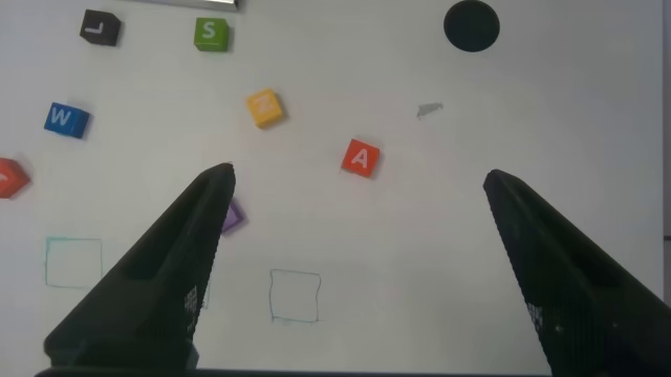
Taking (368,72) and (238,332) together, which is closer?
(238,332)

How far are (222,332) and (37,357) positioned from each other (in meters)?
0.187

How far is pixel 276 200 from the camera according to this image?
1.140ft

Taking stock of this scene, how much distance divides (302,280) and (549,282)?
10.74 inches

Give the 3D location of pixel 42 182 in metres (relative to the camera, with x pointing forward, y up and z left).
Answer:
(0.352, 0.010, 0.304)

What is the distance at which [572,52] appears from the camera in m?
0.358

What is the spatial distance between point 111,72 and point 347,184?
0.280 m

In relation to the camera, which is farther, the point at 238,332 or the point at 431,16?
the point at 431,16

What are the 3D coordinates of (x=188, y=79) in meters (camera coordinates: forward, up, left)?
(0.360, 0.121, 0.154)

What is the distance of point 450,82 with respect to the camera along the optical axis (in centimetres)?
35.7

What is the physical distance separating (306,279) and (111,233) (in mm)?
206

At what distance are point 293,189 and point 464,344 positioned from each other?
0.751 ft

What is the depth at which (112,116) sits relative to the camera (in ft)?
1.173

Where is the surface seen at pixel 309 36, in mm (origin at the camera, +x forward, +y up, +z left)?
(363, 167, 24)

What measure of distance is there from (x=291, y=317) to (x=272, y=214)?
105 mm

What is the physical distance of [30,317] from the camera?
1.114ft

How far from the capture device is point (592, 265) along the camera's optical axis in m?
0.084

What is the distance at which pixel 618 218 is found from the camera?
342mm

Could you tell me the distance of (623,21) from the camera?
0.361m

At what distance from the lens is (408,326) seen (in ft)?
1.096
